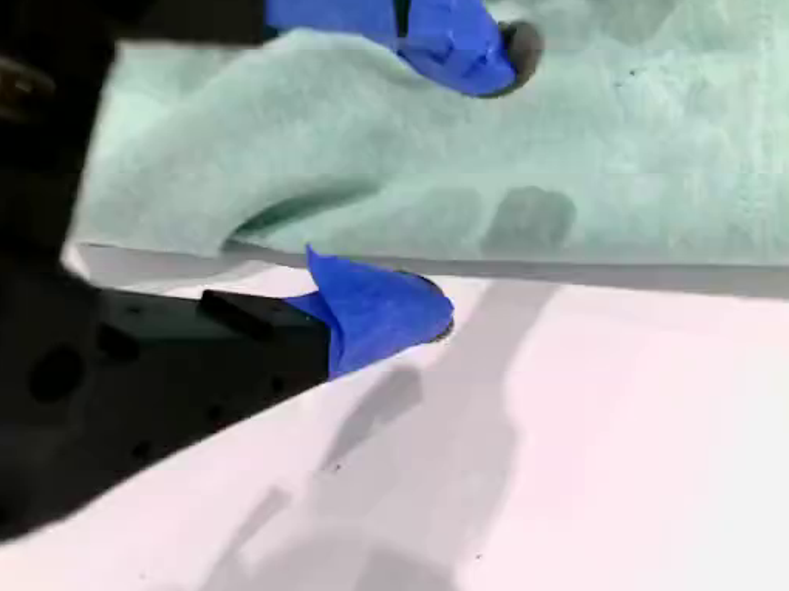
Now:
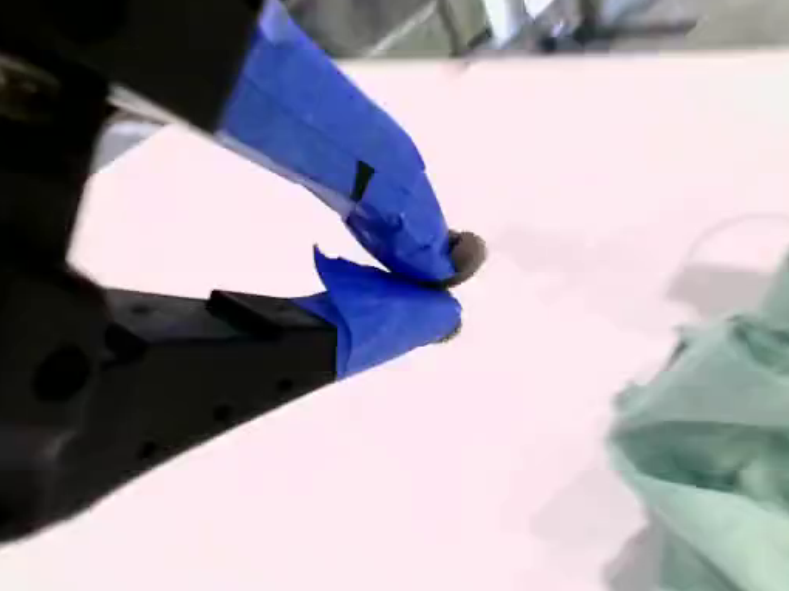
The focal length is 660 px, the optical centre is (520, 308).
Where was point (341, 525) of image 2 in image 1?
out of view
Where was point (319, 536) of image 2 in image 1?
out of view
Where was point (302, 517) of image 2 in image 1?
out of view
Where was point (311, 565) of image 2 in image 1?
out of view
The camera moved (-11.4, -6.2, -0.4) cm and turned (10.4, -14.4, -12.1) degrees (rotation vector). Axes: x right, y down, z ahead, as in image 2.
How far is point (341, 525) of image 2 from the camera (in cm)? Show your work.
Match in image 1: out of view, so can't triangulate
Estimated depth ≈ 30.4 cm
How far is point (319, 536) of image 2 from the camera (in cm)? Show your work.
Match in image 1: out of view, so can't triangulate
Estimated depth ≈ 30.5 cm
